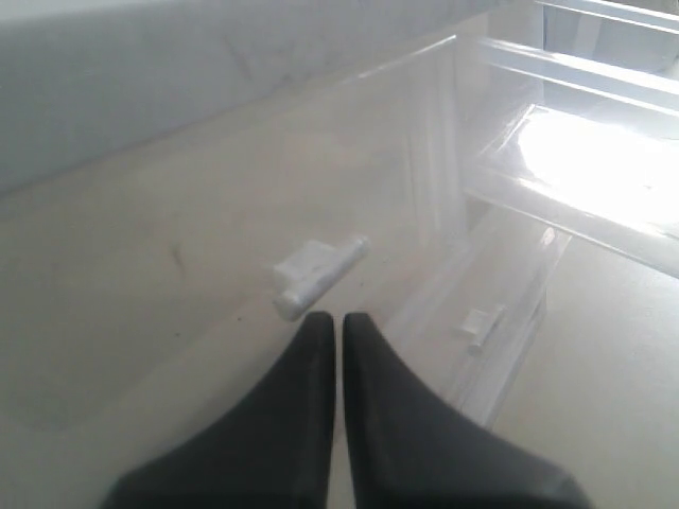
Depth of the spot at (418, 469) from the viewer?
Answer:
About 5.5 cm from the camera.
Depth of the spot at (325, 361) from the viewer?
Answer:
About 9.6 cm from the camera.
Depth of the spot at (370, 396) from the viewer?
Answer:
About 7.8 cm from the camera.
Depth of the spot at (303, 424) from the viewer?
Answer:
About 7.1 cm from the camera.
Depth of the spot at (677, 357) from the viewer?
Answer:
About 30.6 cm from the camera.
Depth of the spot at (240, 442) from the viewer?
Answer:
About 6.5 cm from the camera.
is the spot at (564, 336) further away than 80 cm from cam
Answer:
no
